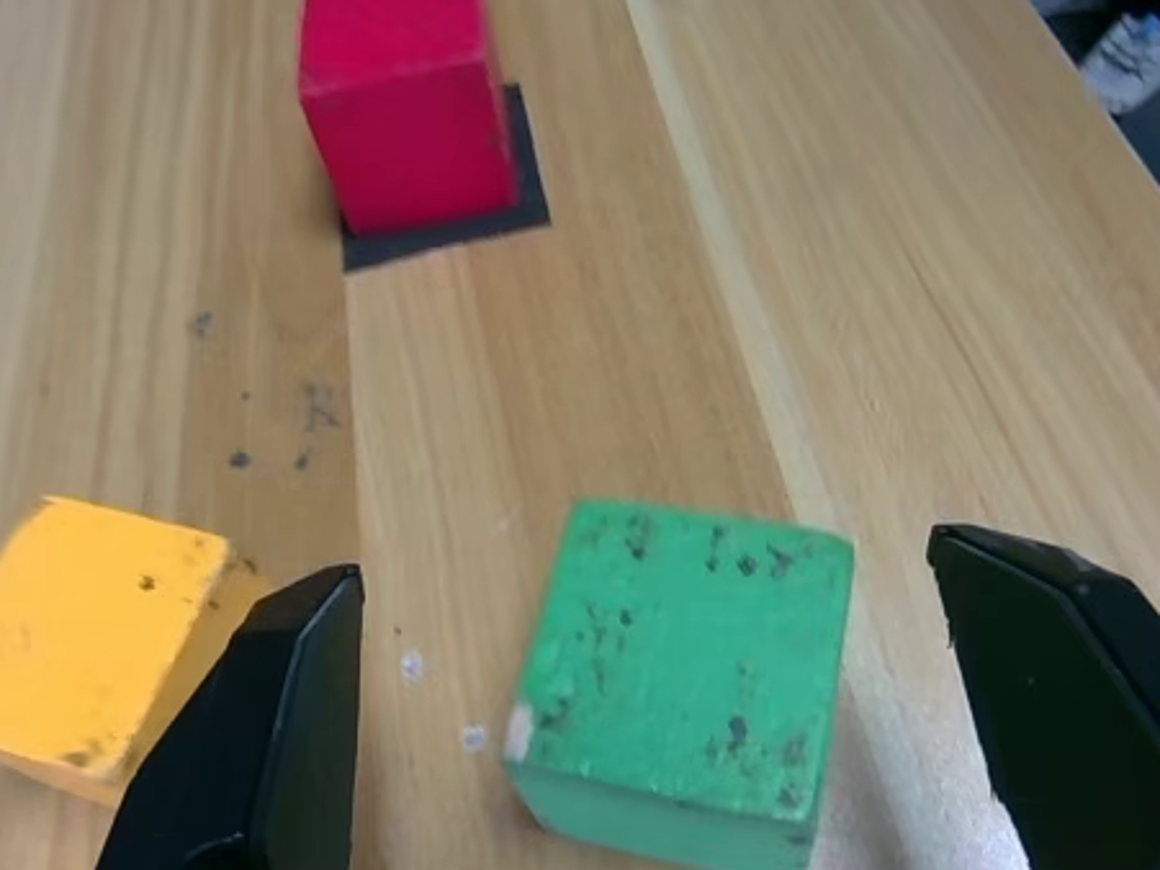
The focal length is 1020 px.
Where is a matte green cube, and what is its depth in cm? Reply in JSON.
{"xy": [682, 683], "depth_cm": 12.8}
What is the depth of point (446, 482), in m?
0.200
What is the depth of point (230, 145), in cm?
26.6
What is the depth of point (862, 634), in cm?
16.9
